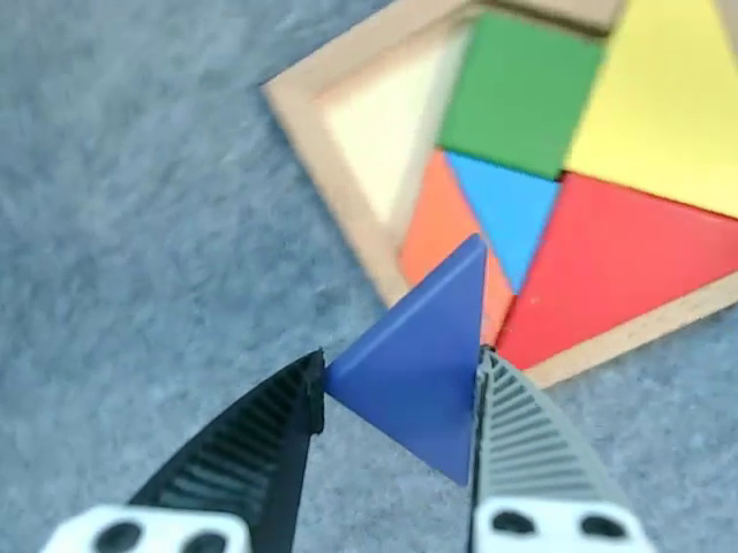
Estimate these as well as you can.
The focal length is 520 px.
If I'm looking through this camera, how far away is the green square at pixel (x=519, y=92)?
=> Looks like 13.6 centimetres.
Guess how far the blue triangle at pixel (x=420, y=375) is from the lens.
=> Depth: 12.3 centimetres.
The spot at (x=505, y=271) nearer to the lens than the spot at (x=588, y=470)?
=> no
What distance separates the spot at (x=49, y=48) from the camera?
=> The camera is 15.4 centimetres from the spot at (x=49, y=48).
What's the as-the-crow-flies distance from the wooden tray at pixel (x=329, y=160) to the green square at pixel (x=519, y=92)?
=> I get 5.4 centimetres.
